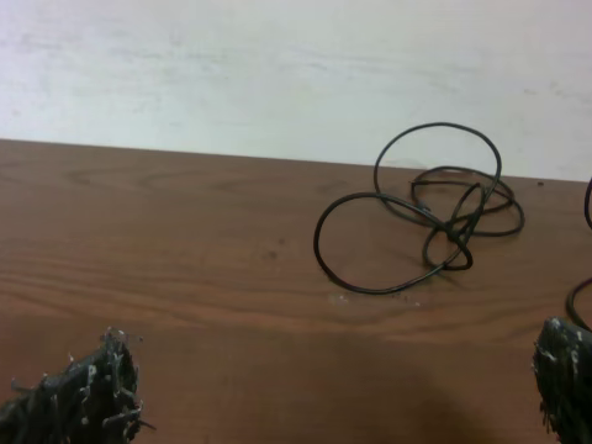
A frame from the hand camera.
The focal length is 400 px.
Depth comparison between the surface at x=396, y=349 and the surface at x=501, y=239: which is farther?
surface at x=501, y=239
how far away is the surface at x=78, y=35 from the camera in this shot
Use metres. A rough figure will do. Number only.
0.55
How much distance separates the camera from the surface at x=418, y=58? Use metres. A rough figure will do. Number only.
0.53
